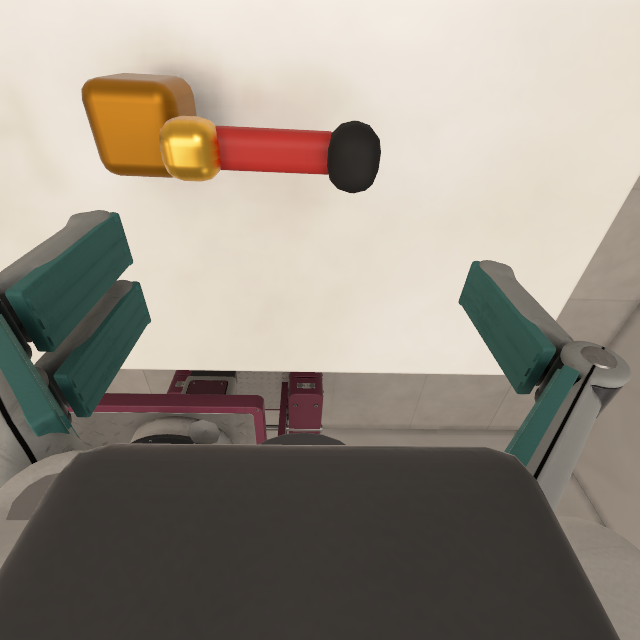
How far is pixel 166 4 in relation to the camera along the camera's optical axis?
0.225 metres

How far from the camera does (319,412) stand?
49.64 inches

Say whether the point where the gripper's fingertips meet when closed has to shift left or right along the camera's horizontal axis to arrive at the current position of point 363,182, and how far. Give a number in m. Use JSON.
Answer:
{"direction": "right", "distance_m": 0.027}

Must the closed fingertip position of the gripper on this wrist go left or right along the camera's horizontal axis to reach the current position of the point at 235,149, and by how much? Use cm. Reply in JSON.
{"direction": "left", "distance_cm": 3.6}

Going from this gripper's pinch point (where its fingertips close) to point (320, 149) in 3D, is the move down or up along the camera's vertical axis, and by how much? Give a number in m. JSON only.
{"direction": "up", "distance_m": 0.068}

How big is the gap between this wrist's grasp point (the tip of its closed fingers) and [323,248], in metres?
0.206

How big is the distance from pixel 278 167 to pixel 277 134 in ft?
0.049

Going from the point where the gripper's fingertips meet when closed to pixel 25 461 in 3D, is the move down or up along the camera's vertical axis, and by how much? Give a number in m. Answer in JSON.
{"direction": "down", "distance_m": 0.037}

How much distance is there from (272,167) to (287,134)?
0.017 m

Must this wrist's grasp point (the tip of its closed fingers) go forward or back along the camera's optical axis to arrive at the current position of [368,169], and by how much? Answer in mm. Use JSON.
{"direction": "forward", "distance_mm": 37}

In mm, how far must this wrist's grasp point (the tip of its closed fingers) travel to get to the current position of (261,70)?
198

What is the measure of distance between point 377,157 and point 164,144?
99 mm

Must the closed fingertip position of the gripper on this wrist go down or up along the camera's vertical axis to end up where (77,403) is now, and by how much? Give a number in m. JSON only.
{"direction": "down", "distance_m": 0.040}

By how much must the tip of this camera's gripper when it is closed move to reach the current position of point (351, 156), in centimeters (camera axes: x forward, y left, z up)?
(3.3, -2.0, 5.9)

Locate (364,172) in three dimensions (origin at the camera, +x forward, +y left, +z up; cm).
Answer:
(16.9, -2.1, 7.0)

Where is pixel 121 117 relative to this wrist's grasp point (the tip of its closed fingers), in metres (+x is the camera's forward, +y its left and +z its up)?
(0.059, 0.101, 0.092)

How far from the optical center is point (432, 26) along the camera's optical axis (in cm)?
23.5

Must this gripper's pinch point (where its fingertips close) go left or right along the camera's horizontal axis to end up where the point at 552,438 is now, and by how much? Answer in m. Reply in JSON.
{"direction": "right", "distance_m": 0.051}

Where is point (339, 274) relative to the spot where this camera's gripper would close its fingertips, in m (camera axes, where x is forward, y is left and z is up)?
(0.217, -0.025, 0.028)

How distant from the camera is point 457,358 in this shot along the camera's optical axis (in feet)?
1.390
